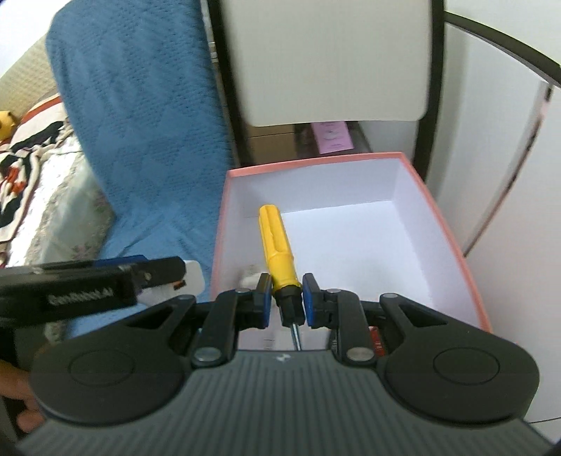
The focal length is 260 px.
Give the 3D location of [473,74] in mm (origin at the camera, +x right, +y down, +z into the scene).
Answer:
(322, -240, 299)

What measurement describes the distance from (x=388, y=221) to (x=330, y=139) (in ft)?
2.449

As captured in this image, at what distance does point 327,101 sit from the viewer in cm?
36.6

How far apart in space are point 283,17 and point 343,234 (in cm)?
37.1

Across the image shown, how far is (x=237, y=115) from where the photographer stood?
379 mm

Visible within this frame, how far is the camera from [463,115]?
1.189ft

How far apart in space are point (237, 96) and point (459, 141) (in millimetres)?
408

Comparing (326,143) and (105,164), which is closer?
(105,164)

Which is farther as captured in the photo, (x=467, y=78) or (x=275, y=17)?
(x=467, y=78)

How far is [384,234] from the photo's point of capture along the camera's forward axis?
450 mm

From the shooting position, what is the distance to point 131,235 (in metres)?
0.521

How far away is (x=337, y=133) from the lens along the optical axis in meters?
1.129

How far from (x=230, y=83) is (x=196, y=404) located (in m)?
0.388

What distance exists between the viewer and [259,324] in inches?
3.67

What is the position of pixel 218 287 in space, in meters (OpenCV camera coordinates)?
(-0.076, 0.084, 0.288)

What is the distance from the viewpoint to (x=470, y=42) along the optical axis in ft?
0.910

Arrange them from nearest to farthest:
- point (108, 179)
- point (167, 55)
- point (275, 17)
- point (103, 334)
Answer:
point (103, 334)
point (275, 17)
point (167, 55)
point (108, 179)

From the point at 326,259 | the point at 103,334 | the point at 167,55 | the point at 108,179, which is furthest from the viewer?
the point at 108,179

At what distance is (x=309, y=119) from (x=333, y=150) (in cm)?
76.0

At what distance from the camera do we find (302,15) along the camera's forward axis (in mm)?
270

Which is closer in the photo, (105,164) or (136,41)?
(136,41)

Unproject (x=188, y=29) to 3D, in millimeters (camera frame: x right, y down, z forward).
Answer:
(-136, -267, 280)

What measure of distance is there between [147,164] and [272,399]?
0.527 meters
